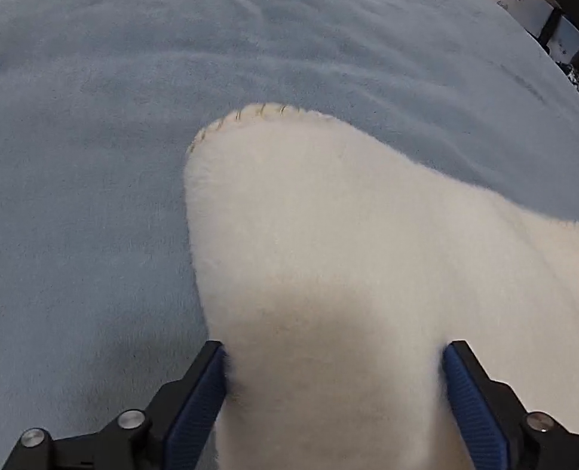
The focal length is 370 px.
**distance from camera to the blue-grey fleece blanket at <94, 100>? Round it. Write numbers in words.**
Twenty-four centimetres

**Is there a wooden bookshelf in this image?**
No

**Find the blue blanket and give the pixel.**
<94, 147>

